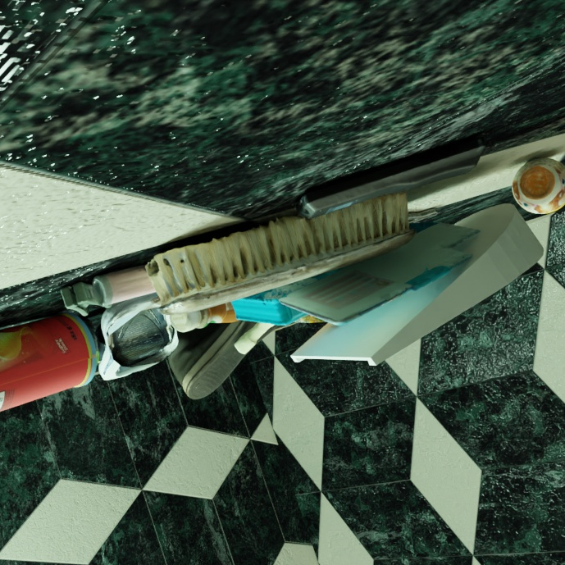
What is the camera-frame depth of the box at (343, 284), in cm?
75.0
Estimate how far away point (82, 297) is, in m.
0.660
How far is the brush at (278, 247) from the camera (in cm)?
66.9
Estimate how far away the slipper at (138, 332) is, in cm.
93.3
